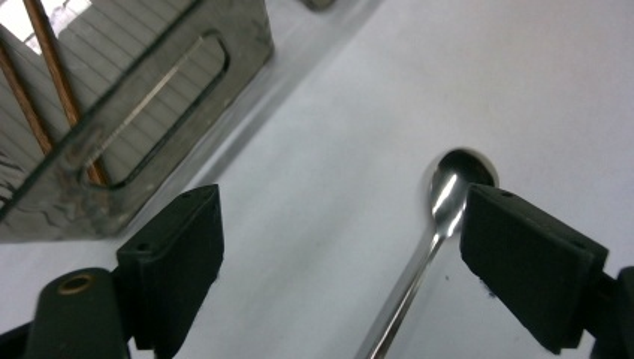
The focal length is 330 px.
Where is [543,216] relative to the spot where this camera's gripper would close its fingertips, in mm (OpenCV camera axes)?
(43, 1, -38)

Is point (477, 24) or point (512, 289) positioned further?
point (477, 24)

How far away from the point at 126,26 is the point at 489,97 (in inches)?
8.95

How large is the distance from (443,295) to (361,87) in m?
0.126

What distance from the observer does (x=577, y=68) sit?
19.5cm

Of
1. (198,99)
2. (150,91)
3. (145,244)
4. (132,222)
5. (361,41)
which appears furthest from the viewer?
(361,41)

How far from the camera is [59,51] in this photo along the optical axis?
19.8 centimetres

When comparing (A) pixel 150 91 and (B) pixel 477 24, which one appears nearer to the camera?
(A) pixel 150 91

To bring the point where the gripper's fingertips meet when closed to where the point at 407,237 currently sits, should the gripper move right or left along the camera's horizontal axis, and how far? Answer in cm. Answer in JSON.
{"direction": "right", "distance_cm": 4.0}

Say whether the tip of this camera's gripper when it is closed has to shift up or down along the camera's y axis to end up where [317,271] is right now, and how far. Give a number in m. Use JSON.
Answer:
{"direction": "down", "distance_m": 0.042}

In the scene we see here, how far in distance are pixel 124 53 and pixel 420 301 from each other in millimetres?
226

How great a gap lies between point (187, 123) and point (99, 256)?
92 millimetres

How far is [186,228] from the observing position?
2.94 inches

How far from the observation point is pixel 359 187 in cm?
18.4

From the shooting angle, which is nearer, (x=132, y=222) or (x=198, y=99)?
(x=198, y=99)

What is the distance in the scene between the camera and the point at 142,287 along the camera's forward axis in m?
0.063

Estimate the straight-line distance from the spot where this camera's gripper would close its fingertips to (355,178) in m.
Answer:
0.073

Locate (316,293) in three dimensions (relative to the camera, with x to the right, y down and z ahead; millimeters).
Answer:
(0, 61, 174)

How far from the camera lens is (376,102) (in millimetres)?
193

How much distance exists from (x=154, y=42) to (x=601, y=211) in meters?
0.236

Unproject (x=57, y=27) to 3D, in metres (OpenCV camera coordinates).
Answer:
(-0.162, -0.095, 0.201)

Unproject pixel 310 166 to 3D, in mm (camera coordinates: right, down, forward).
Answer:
(-4, -8, 187)

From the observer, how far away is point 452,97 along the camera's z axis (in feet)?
0.633

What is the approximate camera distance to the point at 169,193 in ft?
0.605

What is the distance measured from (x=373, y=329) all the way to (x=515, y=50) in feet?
0.609

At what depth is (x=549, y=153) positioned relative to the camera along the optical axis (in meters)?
0.186

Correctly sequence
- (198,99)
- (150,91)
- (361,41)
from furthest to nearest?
(361,41) > (198,99) > (150,91)
